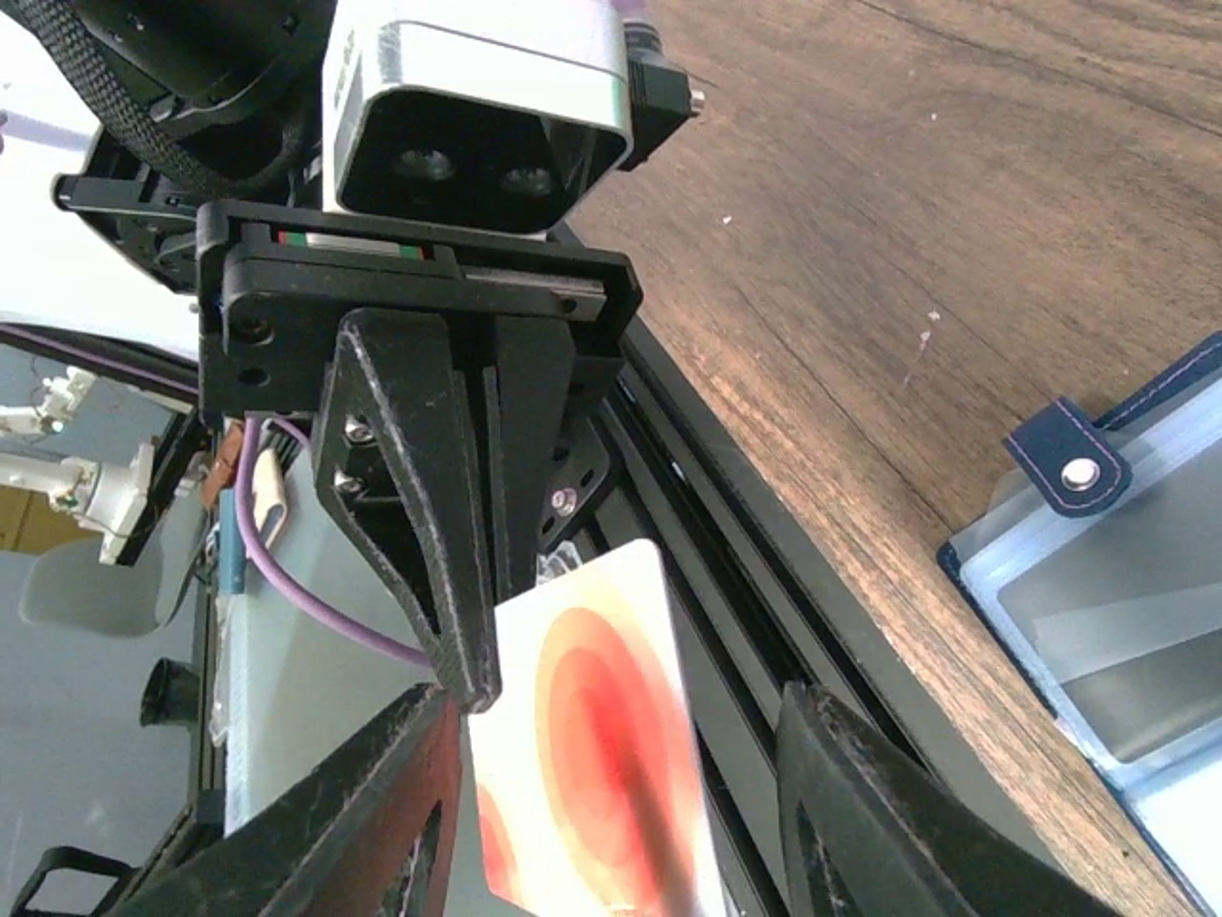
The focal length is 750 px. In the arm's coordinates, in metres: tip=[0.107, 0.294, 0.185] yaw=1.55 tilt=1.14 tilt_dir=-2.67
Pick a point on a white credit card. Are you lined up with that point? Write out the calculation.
White credit card: at (587, 763)
Going straight down, the gripper lands at: (638, 730)
Error right in the image ≈ -0.018 m
Error up in the image ≈ -0.002 m
Image right, in the arm's axes = (cos(yaw), sin(yaw)) = (cos(1.55), sin(1.55)) = (0.021, 1.000)
Image up, in the arm's axes = (-sin(yaw), cos(yaw)) = (-1.000, 0.021)
Move = error right * image right + error up * image up = -0.018 * (0.021, 1.000) + (-0.002) * (-1.000, 0.021) = (0.002, -0.018) m
New position = tip + move = (0.107, 0.294) + (0.002, -0.018) = (0.109, 0.276) m
Distance to move = sqrt(0.002^2 + (-0.018)^2) = 0.018 m
Lined up (within 0.02 m)? 0.018 < 0.02, so yes
